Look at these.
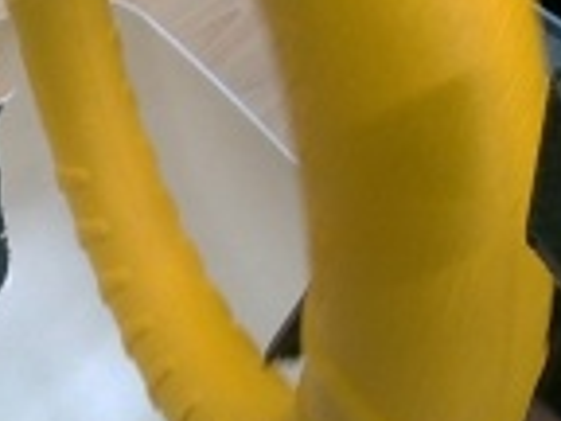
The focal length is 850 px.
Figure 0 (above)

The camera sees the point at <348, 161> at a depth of 11.4 cm.
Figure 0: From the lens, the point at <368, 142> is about 11.1 cm away.
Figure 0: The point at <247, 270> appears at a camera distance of 43.2 cm.
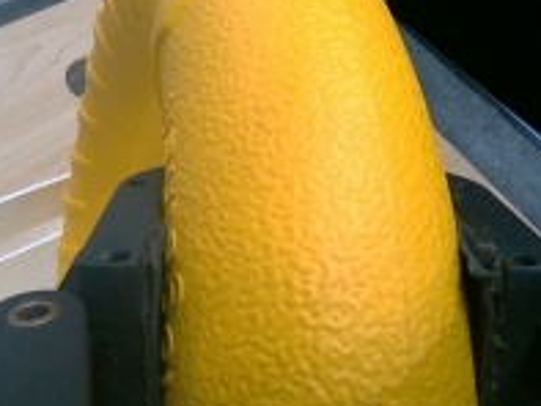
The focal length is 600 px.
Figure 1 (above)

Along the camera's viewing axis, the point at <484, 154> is 143.5 cm out.
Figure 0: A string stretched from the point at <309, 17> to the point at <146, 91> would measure 32.6 cm.
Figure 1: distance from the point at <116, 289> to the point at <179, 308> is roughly 0.9 cm
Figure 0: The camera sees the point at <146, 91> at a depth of 42.1 cm.
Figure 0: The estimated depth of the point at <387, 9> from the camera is 10.1 cm.
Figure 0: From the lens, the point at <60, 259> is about 46.9 cm away.
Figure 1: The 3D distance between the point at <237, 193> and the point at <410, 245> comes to 2.3 cm.
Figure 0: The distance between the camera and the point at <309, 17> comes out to 10.5 cm.
